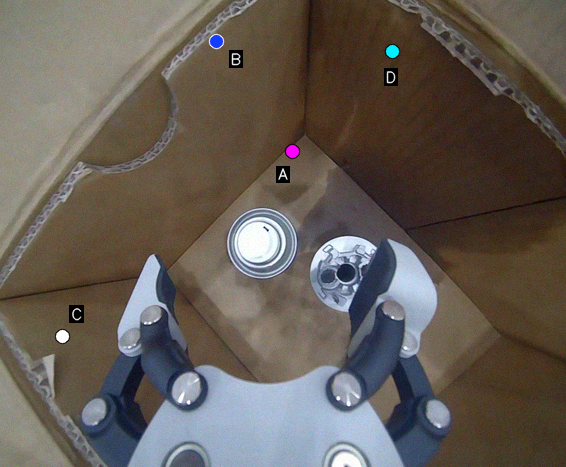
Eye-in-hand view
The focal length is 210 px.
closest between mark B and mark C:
Mark B.
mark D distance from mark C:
0.220 m.
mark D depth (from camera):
0.088 m.
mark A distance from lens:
0.226 m.
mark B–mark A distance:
0.148 m.
